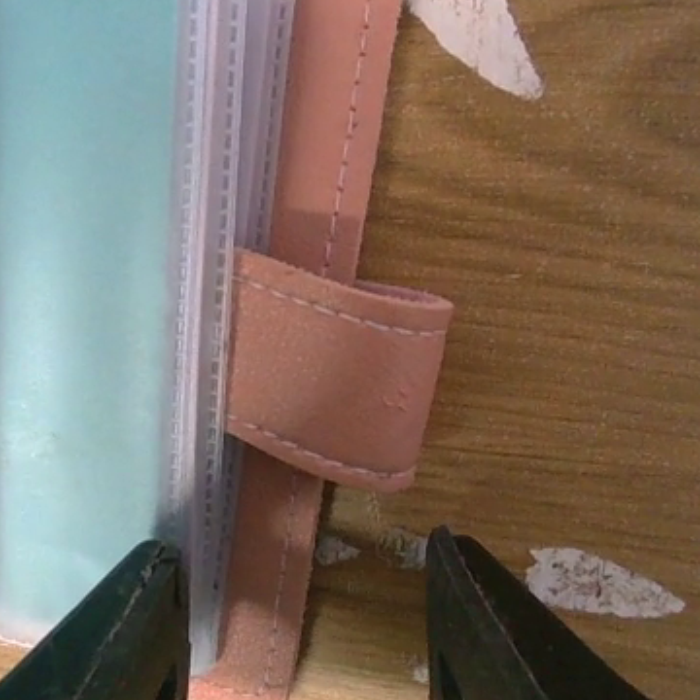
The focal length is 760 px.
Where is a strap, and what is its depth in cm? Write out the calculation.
Location: (333, 374)
Opposite edges: (233, 353), (431, 399)
Span in pixels = sqrt((431 - 233)^2 + (399 - 353)^2) = 203 px
Physical span: about 2.2 cm
Distance = focal length * physical span / span in pixels = 760 * 2.2 / 203 = 8.2 cm
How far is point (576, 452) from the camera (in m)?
0.09
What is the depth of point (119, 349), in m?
0.08
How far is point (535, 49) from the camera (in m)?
0.08
